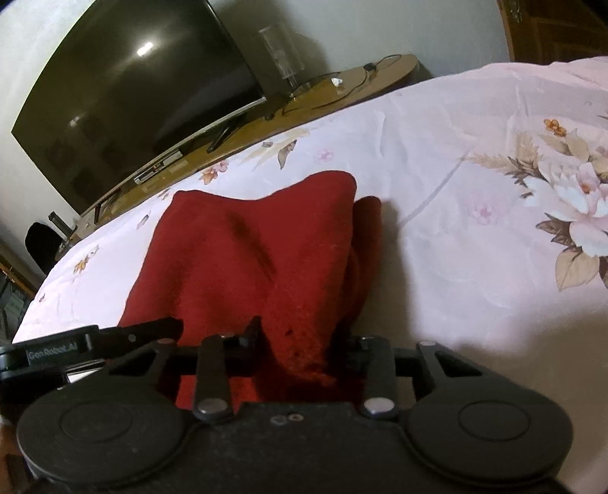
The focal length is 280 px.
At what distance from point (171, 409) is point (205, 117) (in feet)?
3.186

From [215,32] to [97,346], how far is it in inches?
33.82

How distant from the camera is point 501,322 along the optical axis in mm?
128

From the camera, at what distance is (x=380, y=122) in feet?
1.057

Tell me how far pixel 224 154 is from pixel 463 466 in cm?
83.8

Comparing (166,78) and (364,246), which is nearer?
(364,246)

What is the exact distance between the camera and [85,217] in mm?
1413

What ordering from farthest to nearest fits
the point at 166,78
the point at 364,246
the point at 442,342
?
the point at 166,78 > the point at 364,246 > the point at 442,342

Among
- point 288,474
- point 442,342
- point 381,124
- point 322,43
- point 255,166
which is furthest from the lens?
point 322,43

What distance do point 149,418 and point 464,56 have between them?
4.175 feet

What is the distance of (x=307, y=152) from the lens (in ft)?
1.140

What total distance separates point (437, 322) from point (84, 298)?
53.6 centimetres

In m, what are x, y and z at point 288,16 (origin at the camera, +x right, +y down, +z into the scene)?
(-0.031, -0.859, 0.741)

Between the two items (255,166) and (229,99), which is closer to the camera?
(255,166)

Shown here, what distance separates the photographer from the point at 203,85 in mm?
742

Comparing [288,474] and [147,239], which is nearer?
[288,474]

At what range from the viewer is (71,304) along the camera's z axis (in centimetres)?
42.2

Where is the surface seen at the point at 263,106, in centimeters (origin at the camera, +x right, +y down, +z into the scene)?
(-11.6, -51.6, 87.5)

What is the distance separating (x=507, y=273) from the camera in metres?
0.144

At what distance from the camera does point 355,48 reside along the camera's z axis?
819 mm

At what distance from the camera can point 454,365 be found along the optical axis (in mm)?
73

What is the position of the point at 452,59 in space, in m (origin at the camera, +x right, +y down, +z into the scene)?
(0.599, -0.764, 0.770)

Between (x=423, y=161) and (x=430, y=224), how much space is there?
8.4 cm
